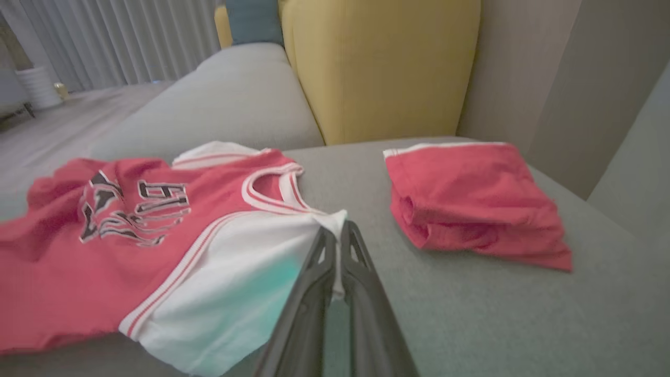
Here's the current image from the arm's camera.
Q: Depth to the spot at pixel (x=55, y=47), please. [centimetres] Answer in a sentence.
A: It's roughly 268.7 cm from the lens.
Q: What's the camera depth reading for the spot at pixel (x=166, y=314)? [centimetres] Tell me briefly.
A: Close to 12.9 cm.
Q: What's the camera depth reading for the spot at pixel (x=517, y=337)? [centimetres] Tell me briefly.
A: Maybe 17.5 cm.
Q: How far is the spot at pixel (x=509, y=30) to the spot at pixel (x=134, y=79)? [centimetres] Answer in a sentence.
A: My estimate is 399.5 cm.
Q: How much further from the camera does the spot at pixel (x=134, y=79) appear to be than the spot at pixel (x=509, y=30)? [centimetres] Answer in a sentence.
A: The spot at pixel (x=134, y=79) is farther by 259.7 cm.
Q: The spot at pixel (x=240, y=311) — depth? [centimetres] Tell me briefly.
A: Somewhere near 12.5 cm.
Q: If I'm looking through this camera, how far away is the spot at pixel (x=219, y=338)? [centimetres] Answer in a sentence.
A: It's about 13.2 cm away.
